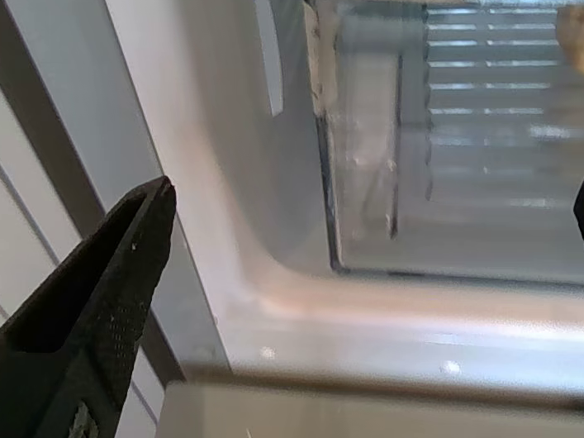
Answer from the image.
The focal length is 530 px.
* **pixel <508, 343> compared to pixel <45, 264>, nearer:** pixel <508, 343>
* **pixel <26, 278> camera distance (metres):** 0.253
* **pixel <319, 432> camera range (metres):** 0.224
